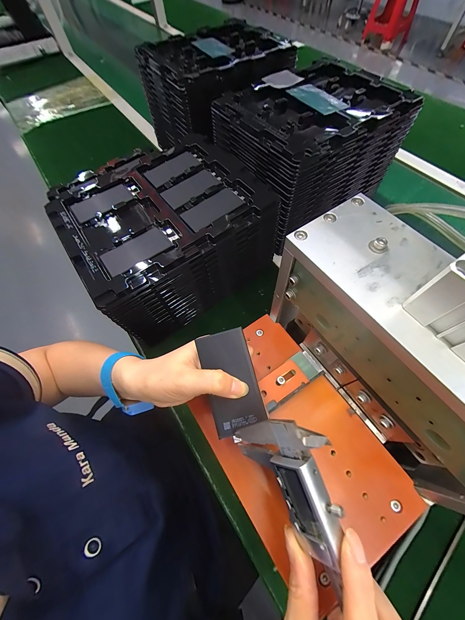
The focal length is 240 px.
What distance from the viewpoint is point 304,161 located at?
32.1 cm

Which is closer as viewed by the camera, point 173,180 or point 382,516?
point 382,516

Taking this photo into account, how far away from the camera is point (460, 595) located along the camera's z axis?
258mm

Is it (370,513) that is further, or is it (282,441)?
(370,513)

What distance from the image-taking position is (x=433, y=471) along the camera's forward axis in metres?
0.22

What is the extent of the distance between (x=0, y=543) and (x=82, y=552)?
66 mm

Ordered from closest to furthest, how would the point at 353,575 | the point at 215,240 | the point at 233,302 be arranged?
the point at 353,575, the point at 215,240, the point at 233,302

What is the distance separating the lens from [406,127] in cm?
40.1

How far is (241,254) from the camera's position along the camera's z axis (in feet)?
1.18

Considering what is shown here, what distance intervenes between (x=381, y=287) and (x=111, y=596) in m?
0.29

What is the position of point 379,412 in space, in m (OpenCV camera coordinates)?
(0.132, 0.093, 0.216)

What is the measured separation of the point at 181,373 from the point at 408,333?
0.536ft

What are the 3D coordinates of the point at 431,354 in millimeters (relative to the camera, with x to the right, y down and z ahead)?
(115, 26, 138)

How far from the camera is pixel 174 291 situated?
0.33 metres

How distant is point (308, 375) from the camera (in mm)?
255

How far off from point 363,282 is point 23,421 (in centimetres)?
31.1

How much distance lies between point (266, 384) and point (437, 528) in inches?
11.35

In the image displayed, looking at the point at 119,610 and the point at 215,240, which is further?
the point at 215,240

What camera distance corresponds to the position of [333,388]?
254mm

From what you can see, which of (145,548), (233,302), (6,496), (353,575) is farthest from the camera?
(233,302)

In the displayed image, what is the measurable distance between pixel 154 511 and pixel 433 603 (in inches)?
12.46

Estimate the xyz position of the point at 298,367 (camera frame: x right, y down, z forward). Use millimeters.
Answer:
(71, 62, 257)

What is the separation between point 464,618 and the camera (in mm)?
252
